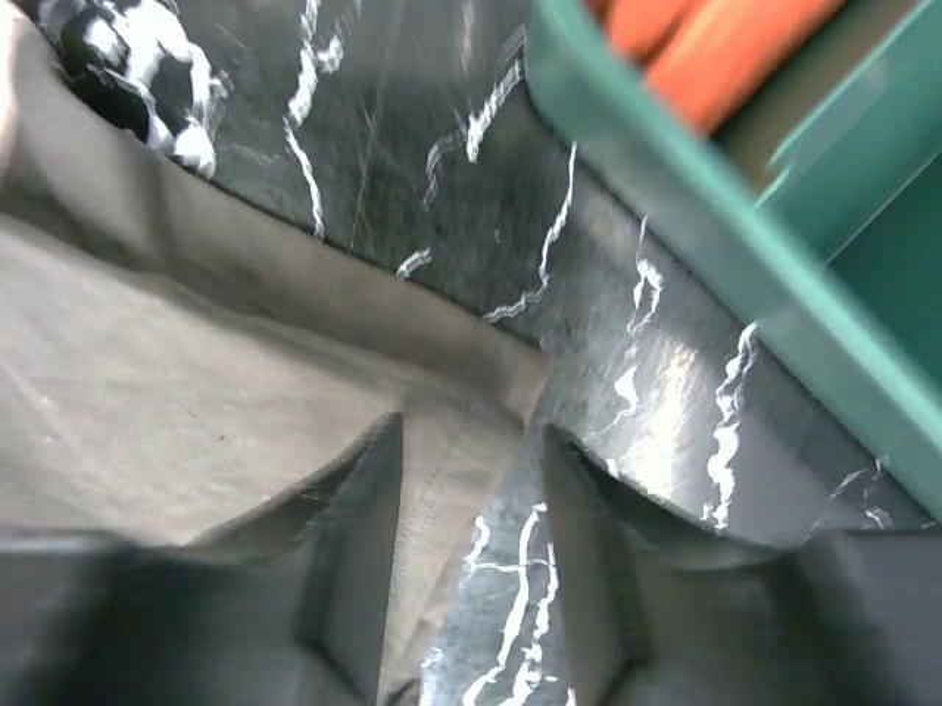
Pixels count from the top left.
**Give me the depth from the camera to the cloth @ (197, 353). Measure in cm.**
17.3cm.

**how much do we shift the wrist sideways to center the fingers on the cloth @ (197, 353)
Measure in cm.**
8.2cm left.

